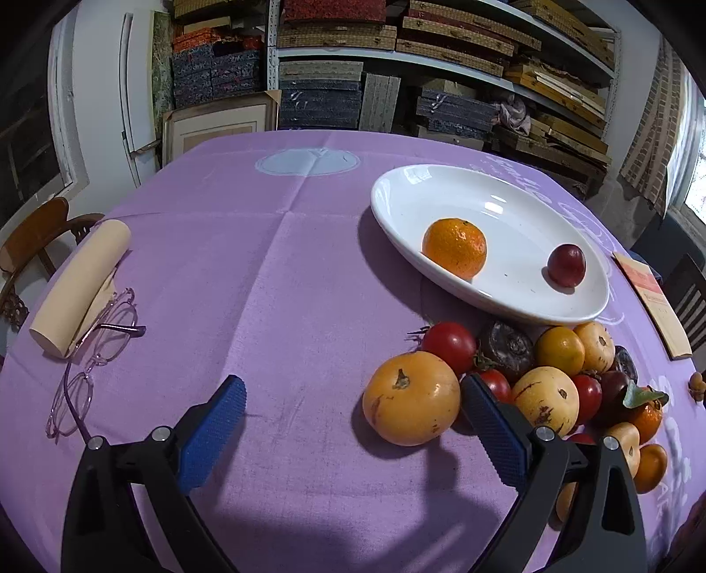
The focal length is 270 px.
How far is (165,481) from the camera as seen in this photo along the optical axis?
44mm

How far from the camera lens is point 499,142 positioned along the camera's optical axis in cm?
113.2

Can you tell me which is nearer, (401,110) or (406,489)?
(406,489)

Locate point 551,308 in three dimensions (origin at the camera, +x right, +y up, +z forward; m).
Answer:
(0.163, -0.006, 0.183)

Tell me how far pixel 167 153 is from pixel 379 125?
1.103 metres

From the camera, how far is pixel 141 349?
14.2cm

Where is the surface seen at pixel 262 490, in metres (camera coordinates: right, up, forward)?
(-0.044, -0.090, 0.100)

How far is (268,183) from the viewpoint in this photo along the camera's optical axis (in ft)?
1.040

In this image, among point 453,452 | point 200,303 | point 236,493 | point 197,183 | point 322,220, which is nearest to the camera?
point 236,493

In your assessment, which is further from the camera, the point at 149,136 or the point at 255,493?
the point at 149,136

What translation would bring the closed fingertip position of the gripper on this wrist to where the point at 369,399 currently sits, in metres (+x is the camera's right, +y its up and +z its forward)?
(0.006, -0.008, -0.017)

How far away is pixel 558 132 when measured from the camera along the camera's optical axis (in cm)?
89.7

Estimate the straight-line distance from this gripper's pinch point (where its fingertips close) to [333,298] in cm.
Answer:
6.9

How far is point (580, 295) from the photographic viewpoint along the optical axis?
0.188 m

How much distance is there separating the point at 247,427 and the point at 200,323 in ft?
0.267

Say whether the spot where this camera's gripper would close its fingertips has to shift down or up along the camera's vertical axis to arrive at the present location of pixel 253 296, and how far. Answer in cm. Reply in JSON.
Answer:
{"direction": "up", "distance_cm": 3.7}

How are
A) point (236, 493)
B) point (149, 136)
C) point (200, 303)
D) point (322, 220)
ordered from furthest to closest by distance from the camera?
point (149, 136) > point (322, 220) > point (200, 303) > point (236, 493)

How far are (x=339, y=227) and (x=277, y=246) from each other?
6.3cm

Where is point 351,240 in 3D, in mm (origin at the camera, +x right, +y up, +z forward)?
(-3, 53, 235)

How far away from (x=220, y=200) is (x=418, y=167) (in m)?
0.241

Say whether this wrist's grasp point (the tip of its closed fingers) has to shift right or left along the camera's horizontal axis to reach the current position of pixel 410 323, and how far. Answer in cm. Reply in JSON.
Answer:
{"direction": "right", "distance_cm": 3.7}

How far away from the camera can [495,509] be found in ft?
0.309

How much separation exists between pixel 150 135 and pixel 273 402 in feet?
5.133

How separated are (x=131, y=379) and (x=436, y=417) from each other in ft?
0.589

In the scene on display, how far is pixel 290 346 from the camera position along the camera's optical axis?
15.8 cm

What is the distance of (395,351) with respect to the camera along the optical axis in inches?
6.33

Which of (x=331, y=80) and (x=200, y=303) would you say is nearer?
(x=200, y=303)
